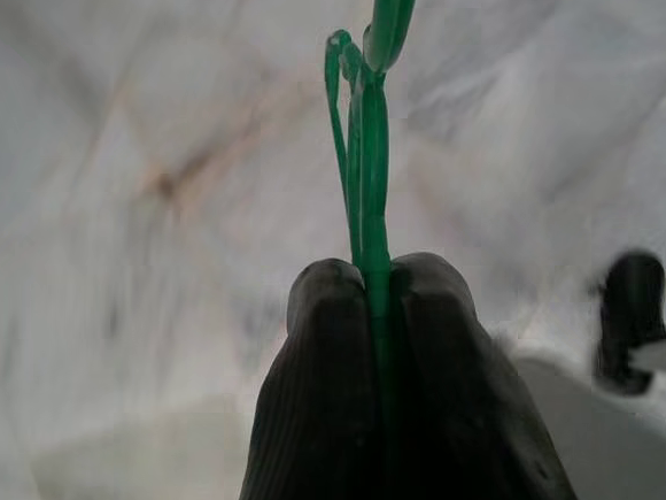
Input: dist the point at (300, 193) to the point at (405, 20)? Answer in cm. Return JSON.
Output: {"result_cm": 56.7}
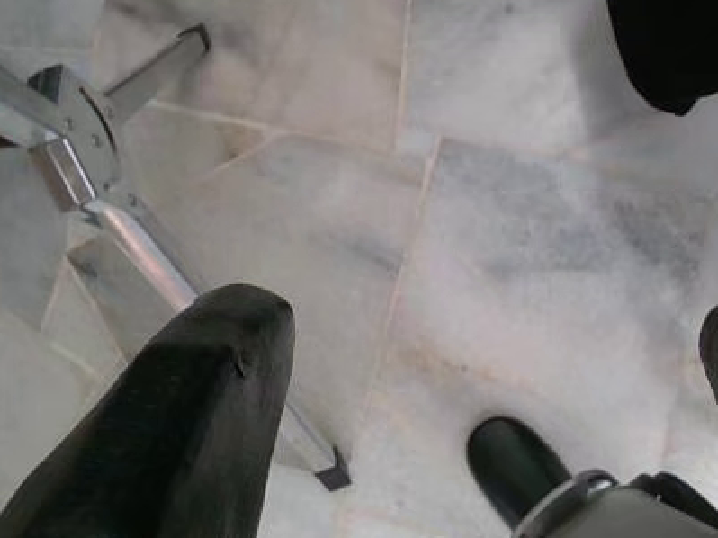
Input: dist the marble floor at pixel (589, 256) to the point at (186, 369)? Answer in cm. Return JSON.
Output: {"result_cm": 62.2}
